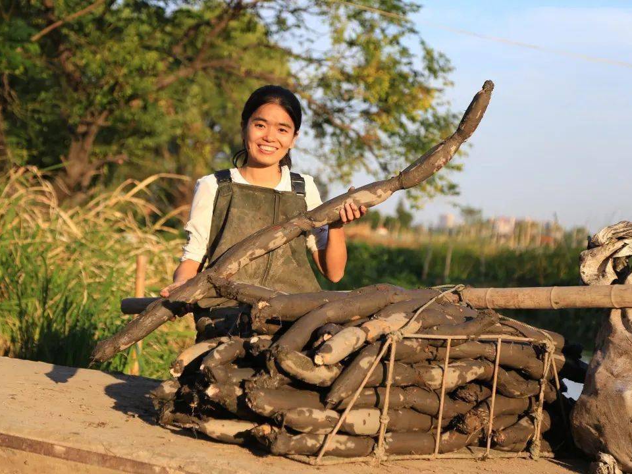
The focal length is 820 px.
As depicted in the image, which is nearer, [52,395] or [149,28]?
[52,395]

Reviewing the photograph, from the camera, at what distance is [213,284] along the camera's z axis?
3.05 meters

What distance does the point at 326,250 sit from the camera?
4.02 m

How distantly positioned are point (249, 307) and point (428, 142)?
33.8 feet

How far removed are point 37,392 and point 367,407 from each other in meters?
1.58

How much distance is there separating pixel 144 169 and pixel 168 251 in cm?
1557

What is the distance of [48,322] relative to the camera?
6156mm

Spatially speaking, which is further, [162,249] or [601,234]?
[162,249]

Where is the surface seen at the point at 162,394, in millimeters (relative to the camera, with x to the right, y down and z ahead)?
(-546, 560, 2933)

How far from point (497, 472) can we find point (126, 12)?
11.8 metres

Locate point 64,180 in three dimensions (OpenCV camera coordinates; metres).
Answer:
(-3.75, -0.84, 12.29)

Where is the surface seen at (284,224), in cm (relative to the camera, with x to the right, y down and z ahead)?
(-12, -5, 330)

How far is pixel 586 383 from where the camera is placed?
10.3 ft

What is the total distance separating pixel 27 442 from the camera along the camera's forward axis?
280 centimetres

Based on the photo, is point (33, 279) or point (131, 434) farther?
point (33, 279)

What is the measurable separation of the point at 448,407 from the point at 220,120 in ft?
83.4

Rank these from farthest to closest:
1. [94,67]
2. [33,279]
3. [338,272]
[94,67], [33,279], [338,272]

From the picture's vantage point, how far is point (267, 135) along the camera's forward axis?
3.87m

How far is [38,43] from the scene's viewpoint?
12.0 m

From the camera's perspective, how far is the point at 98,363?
6.02m

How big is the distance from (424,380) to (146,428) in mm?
1033

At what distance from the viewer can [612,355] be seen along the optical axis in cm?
309

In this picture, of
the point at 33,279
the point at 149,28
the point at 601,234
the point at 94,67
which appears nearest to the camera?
the point at 601,234
